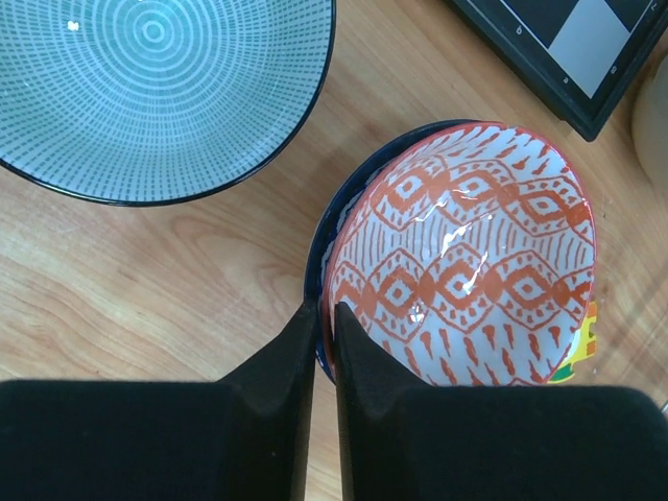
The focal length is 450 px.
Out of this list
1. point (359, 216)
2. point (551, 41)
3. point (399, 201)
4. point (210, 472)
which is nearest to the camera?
point (210, 472)

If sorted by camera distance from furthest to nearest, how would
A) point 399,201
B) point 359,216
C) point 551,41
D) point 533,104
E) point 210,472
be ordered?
point 533,104
point 551,41
point 399,201
point 359,216
point 210,472

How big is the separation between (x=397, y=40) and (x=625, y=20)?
0.112 m

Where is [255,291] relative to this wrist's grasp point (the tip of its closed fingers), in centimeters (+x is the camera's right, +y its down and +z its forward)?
(-3.3, -0.1, 5.7)

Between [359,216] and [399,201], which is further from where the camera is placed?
[399,201]

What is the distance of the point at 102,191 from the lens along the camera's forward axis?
0.124 metres

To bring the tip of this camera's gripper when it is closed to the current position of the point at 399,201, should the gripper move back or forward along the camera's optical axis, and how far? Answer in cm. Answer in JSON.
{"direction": "forward", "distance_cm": 3.0}

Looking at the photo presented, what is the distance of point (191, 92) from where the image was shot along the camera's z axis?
0.162m

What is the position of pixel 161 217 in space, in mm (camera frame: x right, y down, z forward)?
(-71, -14, 184)

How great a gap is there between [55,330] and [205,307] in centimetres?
6.0

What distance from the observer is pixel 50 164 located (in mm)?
122

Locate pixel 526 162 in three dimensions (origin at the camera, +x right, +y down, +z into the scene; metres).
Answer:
(0.072, -0.033, 0.171)

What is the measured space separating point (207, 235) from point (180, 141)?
0.048 m

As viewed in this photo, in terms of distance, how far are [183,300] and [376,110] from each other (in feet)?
0.397

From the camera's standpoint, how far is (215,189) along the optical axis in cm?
13.2

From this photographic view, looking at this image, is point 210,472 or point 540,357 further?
point 540,357

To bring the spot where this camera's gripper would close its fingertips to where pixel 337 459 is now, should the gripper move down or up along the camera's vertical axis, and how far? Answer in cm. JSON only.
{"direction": "down", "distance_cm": 9.4}

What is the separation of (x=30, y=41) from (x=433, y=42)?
159 mm

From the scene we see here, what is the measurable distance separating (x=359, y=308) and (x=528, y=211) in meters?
0.081

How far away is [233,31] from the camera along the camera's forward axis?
160 millimetres

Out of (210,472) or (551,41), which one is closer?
(210,472)

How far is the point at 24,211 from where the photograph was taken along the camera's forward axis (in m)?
0.167

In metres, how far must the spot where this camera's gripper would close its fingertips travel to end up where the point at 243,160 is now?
0.055

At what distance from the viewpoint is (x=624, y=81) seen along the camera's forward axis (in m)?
0.222

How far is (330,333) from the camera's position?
5.53 inches

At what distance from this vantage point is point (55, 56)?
0.144 m

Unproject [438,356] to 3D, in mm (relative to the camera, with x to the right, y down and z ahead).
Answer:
(44, 45, 191)
